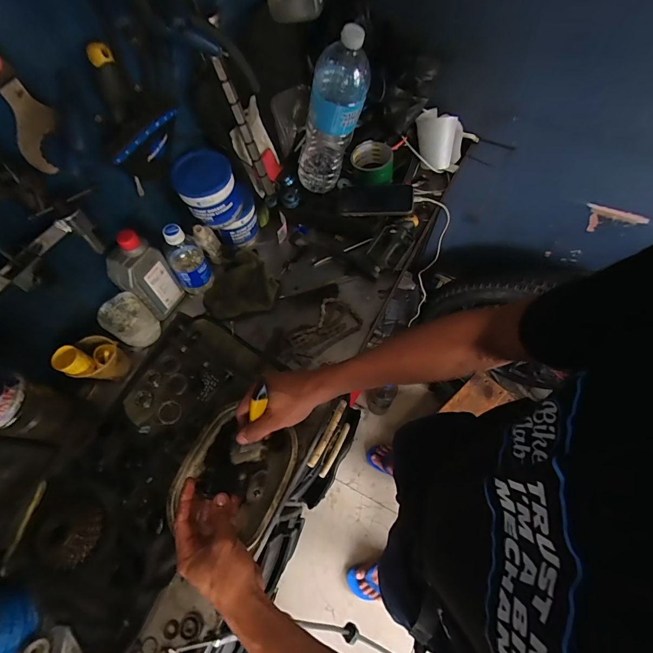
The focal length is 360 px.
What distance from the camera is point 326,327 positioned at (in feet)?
2.204

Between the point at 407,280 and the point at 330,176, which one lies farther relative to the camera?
the point at 407,280

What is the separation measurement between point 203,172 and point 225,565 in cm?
58.3

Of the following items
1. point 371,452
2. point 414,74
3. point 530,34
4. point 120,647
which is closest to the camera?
point 120,647

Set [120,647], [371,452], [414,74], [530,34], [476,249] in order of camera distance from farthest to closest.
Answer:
[371,452], [476,249], [414,74], [530,34], [120,647]

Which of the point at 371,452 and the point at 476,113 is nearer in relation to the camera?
the point at 476,113

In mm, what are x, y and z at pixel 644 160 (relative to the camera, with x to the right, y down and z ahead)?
(693, -361, 773)

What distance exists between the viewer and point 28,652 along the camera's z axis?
0.464 m

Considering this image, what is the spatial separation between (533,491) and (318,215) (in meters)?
0.625

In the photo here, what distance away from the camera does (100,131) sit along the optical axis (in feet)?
1.603

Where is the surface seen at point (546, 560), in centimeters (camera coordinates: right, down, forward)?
(14.2, 15.0, 22.8)

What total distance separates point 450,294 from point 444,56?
2.121 feet

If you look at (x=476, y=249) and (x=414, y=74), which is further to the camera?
(x=476, y=249)

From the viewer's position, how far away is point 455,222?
42.66 inches

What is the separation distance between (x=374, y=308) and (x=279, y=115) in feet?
1.503

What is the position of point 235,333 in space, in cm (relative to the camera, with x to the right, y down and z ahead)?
(-17.4, 1.3, 68.1)

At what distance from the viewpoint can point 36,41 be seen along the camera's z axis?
0.395 meters

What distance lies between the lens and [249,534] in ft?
1.681

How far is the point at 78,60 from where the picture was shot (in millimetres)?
428

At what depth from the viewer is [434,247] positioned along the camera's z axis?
46.46 inches

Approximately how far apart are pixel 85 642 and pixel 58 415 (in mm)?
305

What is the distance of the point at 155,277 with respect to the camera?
2.019 feet

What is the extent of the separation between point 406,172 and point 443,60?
222 millimetres
